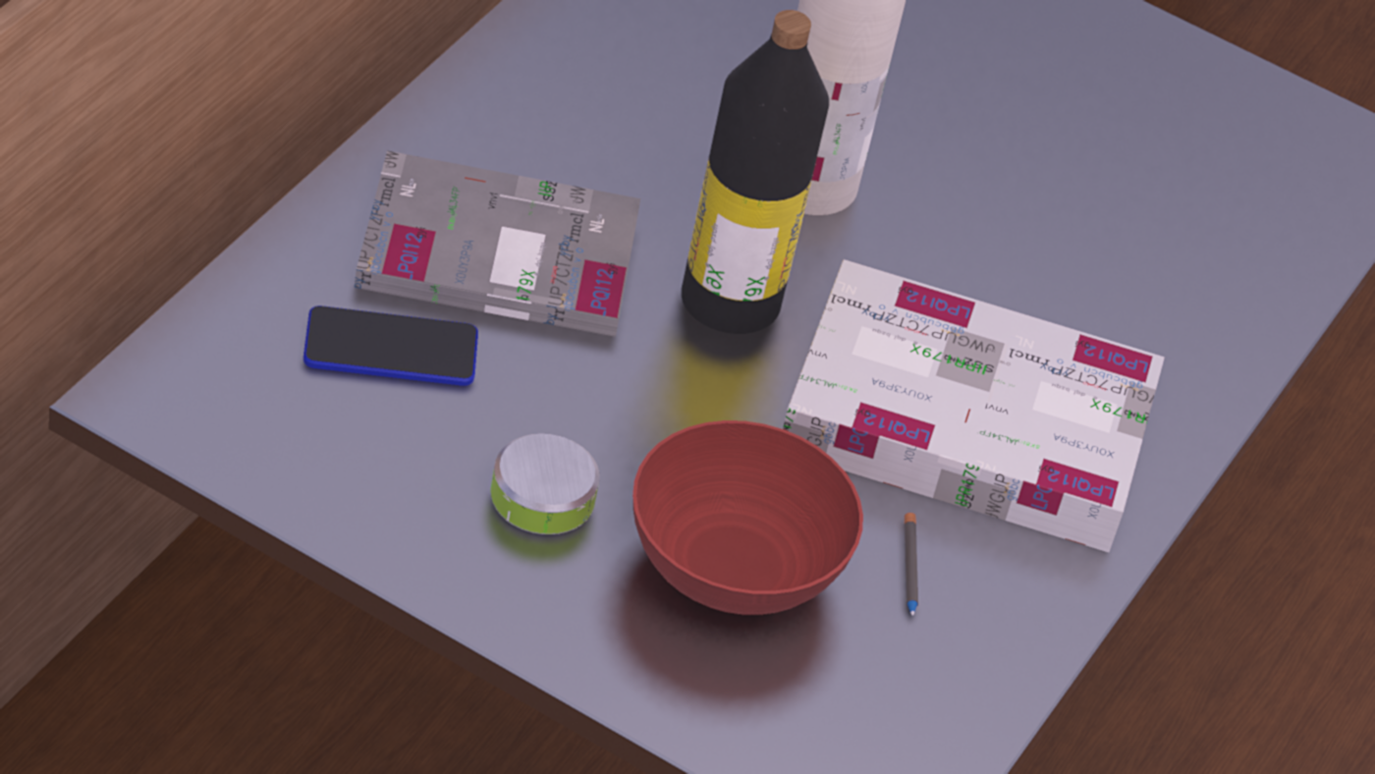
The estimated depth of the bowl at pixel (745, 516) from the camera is 2.9m.
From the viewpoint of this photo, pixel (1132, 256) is 3.2m away.
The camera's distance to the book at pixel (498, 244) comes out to 3.1m.
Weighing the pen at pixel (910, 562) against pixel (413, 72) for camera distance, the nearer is the pen at pixel (910, 562).
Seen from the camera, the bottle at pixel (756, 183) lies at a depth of 3.0m.
